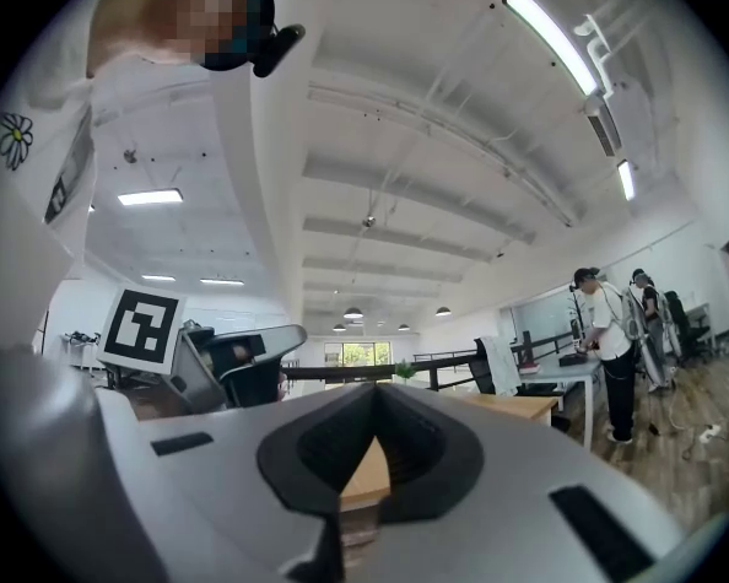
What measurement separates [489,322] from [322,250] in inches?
216.03

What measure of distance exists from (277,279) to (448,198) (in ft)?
10.208

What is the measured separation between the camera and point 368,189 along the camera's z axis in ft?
8.789

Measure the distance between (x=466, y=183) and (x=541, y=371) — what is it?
2.871 m

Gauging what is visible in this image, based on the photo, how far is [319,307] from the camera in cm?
707.5

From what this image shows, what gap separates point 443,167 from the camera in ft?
7.666

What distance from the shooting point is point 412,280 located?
20.546 feet

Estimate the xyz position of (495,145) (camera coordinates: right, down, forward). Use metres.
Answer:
(1.597, -1.844, 1.646)

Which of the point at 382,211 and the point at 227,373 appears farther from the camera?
the point at 382,211

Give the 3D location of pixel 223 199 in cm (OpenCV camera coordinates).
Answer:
(-257.0, -167.4, 276.1)

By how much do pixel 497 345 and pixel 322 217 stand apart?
3.538 m

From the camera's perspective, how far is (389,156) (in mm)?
2241

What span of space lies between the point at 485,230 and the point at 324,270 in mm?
4395

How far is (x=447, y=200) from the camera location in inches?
117.06

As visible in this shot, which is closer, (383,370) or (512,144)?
(383,370)

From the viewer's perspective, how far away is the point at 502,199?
9.063 ft

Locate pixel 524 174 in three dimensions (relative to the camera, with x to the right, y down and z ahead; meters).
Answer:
(2.349, -1.763, 1.933)

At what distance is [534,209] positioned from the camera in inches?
110.82

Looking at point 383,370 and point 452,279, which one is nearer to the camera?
point 383,370

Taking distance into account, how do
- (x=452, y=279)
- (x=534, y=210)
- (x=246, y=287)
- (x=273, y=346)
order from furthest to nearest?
(x=452, y=279) > (x=246, y=287) > (x=534, y=210) > (x=273, y=346)

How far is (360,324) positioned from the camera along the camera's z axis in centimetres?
703.0

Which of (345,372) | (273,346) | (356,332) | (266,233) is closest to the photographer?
(273,346)

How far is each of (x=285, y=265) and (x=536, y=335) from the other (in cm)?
681.6
